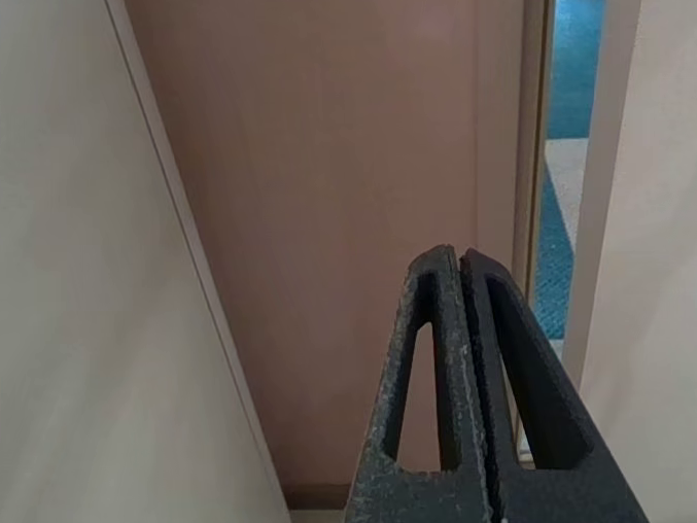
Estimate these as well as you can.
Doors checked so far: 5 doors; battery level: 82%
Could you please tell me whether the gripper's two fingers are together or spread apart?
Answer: Together at the tips
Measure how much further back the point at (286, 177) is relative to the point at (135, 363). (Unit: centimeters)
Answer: 16.8 centimeters
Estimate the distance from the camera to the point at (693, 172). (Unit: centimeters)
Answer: 41.2 centimeters
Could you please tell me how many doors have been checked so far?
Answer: 5 doors
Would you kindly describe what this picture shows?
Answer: A black two-fingered gripper points toward a pinkish-brown panel between pale surfaces, with a narrow gap at the right showing something blue and white beyond.
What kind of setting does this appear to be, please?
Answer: Indoors, by a doorway or panel
